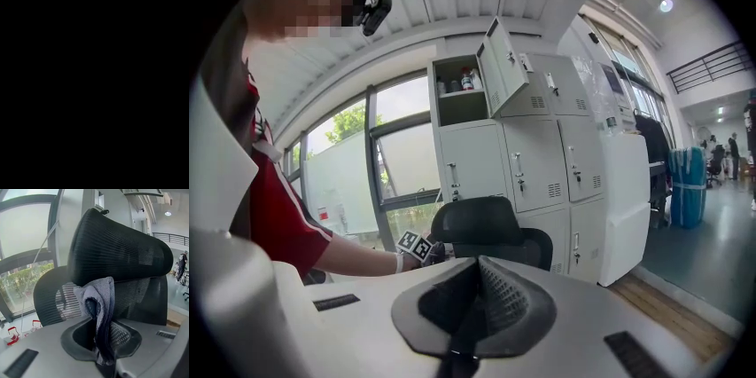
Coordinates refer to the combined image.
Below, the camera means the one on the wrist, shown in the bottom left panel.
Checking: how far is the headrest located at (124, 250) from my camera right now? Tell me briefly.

Around 11.8 cm.

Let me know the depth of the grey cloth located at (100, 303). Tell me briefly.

Maybe 8.1 cm.

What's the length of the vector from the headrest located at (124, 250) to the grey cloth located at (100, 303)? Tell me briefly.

Roughly 12.0 cm.

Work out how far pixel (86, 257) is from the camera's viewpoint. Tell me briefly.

Maybe 9.4 cm.

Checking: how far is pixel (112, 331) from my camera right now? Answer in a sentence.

It's 7.5 cm away.

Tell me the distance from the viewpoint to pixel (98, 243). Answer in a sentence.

Pixel (98, 243) sits about 9.3 cm away.

